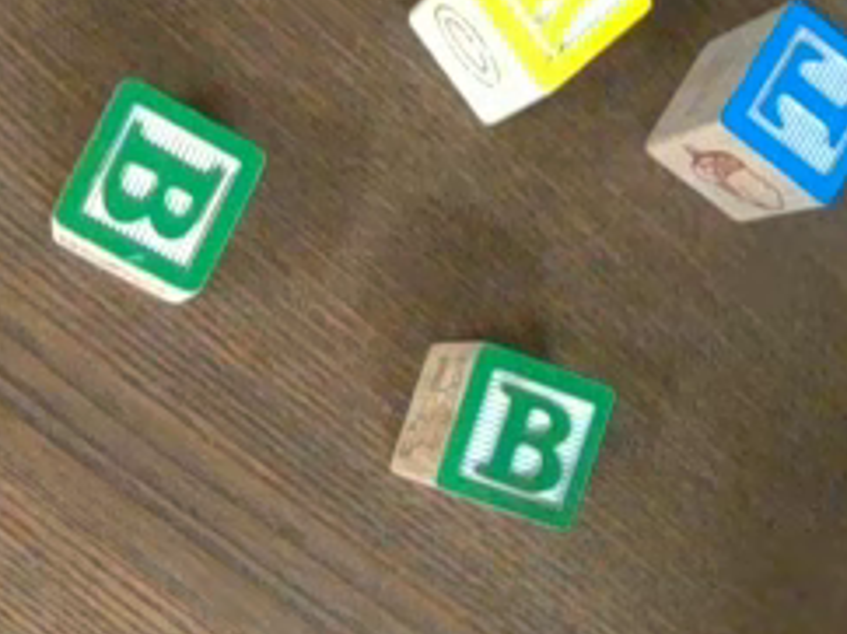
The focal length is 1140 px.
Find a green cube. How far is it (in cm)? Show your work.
Location: (166, 176)
Opposite edges: (117, 274), (197, 115)
Apparent size = √((197 − 117)² + (274 − 115)²) = 178 px
Actual size ≈ 3.2 cm
Distance = focal length × actual size ÷ apparent size = 1140 × 3.2 ÷ 178 = 20.5 cm
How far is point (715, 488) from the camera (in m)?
0.26
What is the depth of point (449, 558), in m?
0.25
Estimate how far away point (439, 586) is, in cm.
25.2
